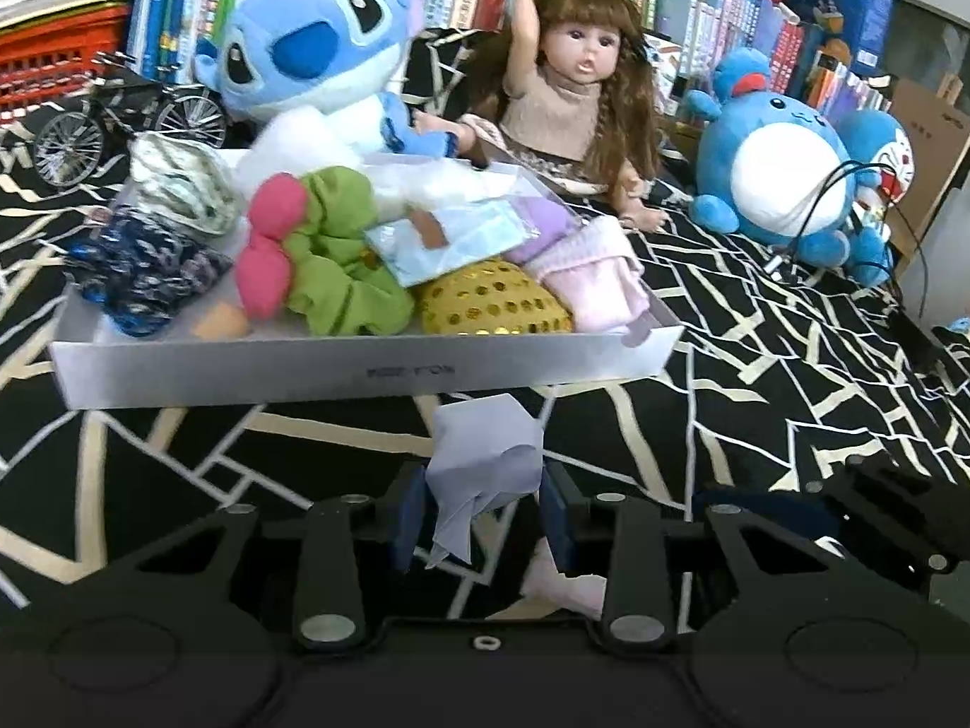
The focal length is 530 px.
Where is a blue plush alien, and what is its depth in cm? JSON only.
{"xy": [319, 58], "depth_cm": 30.9}
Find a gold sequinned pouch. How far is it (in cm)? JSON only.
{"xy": [492, 309], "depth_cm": 24.8}
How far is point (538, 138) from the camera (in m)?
0.468
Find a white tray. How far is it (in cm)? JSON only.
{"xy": [362, 372], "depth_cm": 21.3}
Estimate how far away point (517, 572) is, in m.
0.177
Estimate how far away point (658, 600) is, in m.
0.063
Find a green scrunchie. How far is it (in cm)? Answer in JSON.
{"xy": [341, 270], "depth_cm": 23.8}
